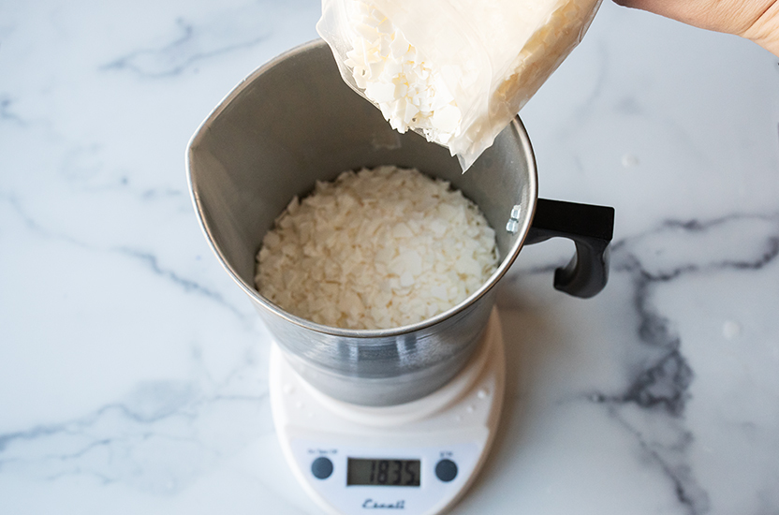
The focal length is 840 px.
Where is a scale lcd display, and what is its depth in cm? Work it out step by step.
Location: (383, 472)
Endpoints: (346, 471), (418, 472)
Span in the image = sqrt((418 - 346)^2 + (472 - 471)^2) = 72 px
Physical span: about 4.0 cm
Distance = focal length * physical span / span in the image = 840 * 4.0 / 72 = 46.7 cm
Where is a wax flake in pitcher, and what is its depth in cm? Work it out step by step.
Location: (376, 250)
Endpoints: (258, 265), (494, 235)
Span in the image = sqrt((494 - 258)^2 + (265 - 235)^2) = 238 px
Physical span: about 13.9 cm
Distance = focal length * physical span / span in the image = 840 * 13.9 / 238 = 49.1 cm
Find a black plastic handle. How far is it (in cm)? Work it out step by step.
Location: (585, 241)
Endpoints: (559, 200), (597, 292)
Span in the image = sqrt((597 - 559)^2 + (292 - 200)^2) = 100 px
Physical span: about 4.8 cm
Distance = focal length * physical span / span in the image = 840 * 4.8 / 100 = 40.3 cm
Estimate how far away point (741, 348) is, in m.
0.509
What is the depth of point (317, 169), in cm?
51.7
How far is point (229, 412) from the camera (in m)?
0.508
